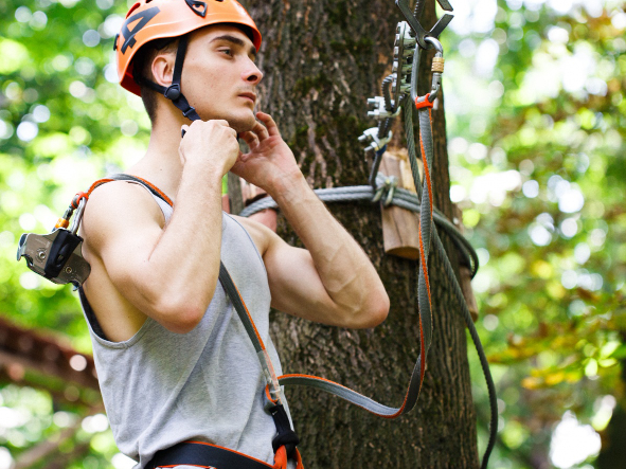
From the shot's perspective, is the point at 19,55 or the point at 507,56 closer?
the point at 507,56

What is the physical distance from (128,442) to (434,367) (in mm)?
1210

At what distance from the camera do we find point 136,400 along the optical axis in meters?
1.93

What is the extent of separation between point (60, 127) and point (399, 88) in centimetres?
1000

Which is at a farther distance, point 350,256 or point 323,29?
point 323,29

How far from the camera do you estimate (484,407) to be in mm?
11340

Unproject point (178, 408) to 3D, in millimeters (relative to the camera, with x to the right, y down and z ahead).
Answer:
(-292, 377, 1918)

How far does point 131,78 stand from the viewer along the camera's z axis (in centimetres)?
244

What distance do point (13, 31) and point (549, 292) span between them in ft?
26.7

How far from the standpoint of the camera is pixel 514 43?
1097cm

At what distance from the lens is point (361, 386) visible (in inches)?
109

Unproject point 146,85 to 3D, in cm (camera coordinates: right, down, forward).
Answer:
(-45, -40, 234)

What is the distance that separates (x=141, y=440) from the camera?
6.22 ft

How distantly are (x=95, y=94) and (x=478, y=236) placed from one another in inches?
222

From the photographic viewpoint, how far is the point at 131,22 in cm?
235

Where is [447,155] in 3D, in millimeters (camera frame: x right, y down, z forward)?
(495, -296, 3326)

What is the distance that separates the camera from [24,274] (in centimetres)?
1401

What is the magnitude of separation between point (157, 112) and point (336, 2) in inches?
40.1

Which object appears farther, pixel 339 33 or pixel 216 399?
pixel 339 33

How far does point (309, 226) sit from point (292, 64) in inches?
35.9

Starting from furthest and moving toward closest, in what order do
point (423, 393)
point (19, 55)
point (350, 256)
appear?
1. point (19, 55)
2. point (423, 393)
3. point (350, 256)

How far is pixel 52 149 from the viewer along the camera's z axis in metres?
12.3

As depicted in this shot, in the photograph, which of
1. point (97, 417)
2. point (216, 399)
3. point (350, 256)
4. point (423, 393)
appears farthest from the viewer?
point (97, 417)
